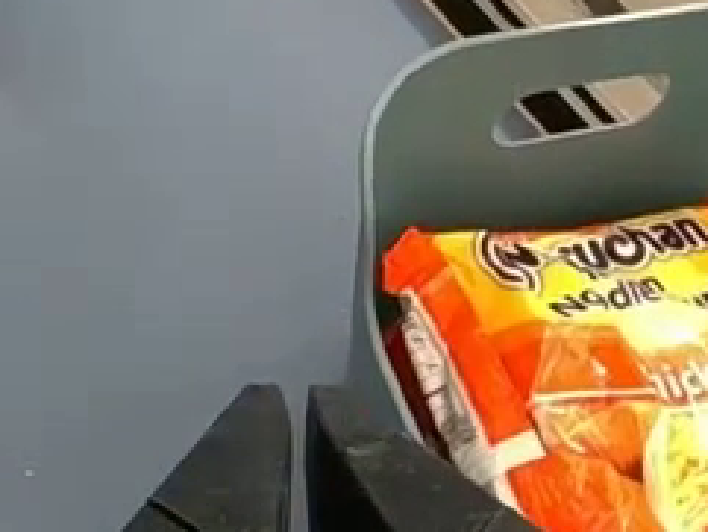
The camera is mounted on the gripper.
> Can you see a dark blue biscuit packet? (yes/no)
No
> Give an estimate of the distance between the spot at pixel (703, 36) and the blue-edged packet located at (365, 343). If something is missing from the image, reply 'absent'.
absent
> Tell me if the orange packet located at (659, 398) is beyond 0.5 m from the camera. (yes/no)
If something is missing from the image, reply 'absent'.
No
